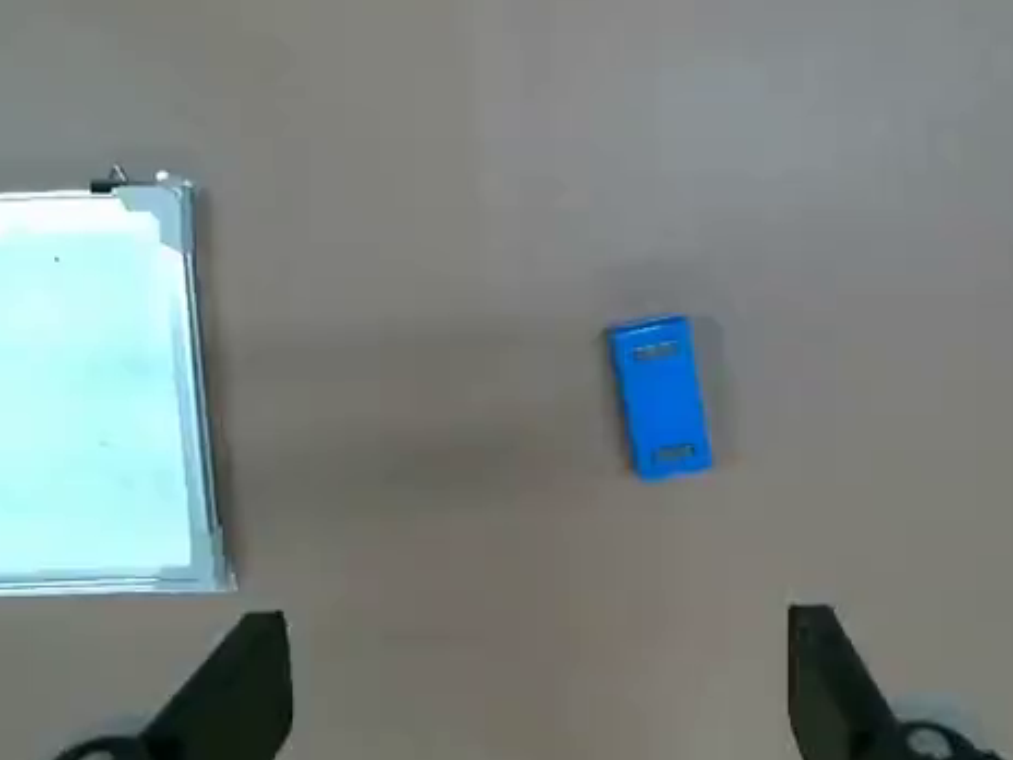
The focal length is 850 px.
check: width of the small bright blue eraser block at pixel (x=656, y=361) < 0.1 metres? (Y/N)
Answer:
Y
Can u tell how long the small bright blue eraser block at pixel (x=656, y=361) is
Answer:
Probably 0.108 metres.
